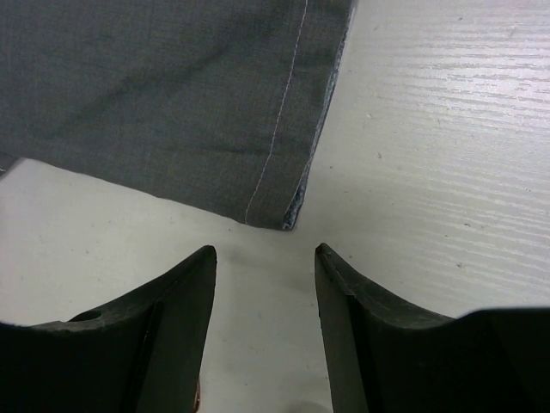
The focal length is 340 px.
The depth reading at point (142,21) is seventeen centimetres.
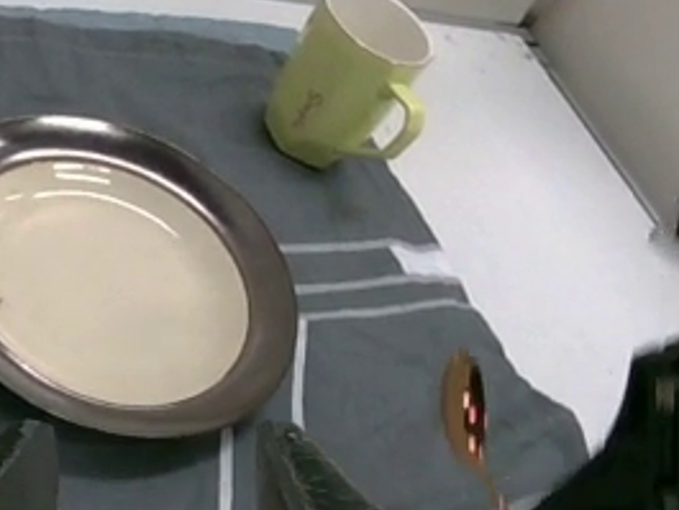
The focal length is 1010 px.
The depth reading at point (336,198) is seventy-one centimetres.
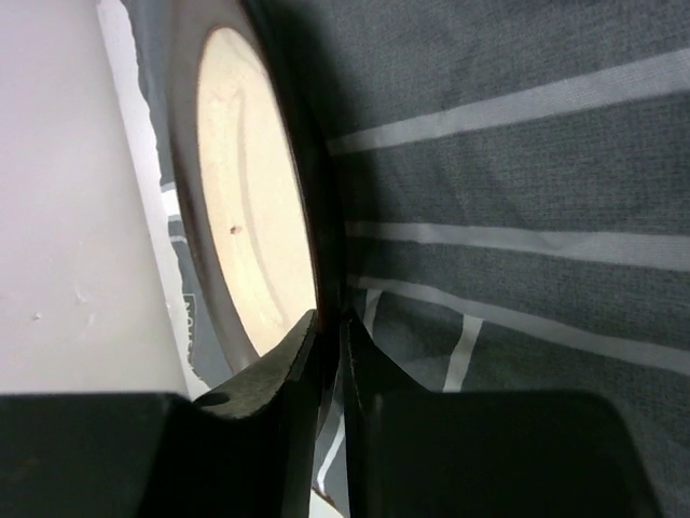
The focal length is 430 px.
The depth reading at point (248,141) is twenty-one centimetres.
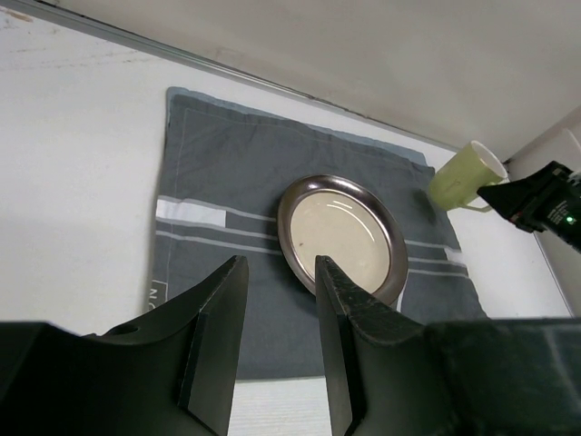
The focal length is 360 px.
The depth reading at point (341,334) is seven centimetres.
